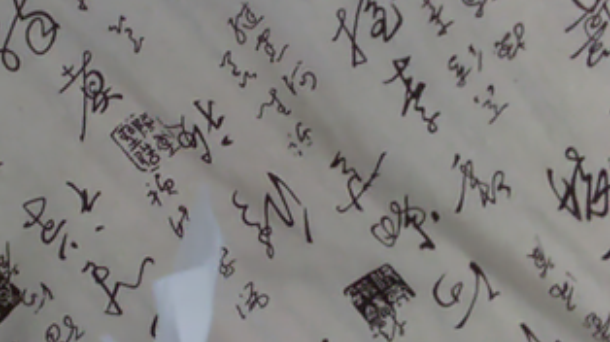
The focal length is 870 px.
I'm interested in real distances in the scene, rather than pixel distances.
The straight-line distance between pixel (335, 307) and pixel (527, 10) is 0.192m.
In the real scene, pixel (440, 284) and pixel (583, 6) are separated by 0.169m, point to point.
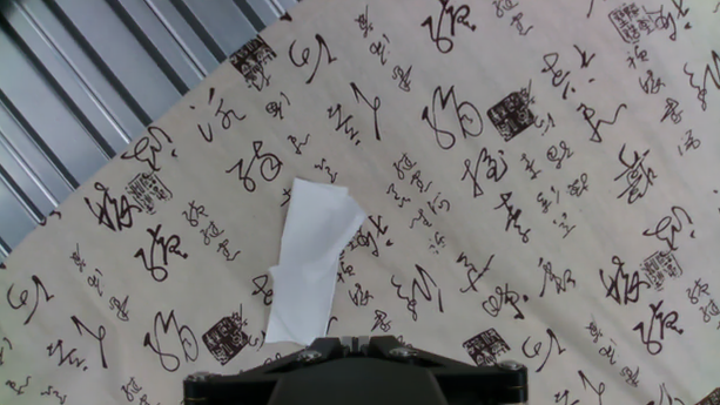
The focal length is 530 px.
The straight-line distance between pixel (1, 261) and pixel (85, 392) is 0.128m.
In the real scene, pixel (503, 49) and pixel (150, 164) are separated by 0.296m, point to point.
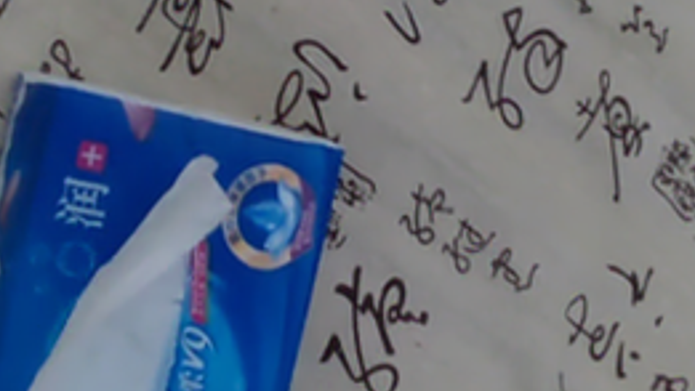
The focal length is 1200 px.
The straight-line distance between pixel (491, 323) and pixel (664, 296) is 0.077m.
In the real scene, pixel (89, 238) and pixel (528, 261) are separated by 0.182m, point to point.
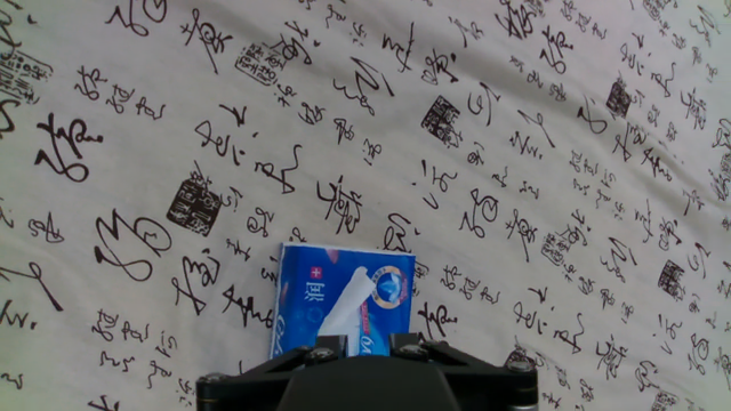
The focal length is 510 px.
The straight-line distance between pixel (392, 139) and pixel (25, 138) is 0.255m.
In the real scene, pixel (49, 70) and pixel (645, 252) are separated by 0.541m, point to point.
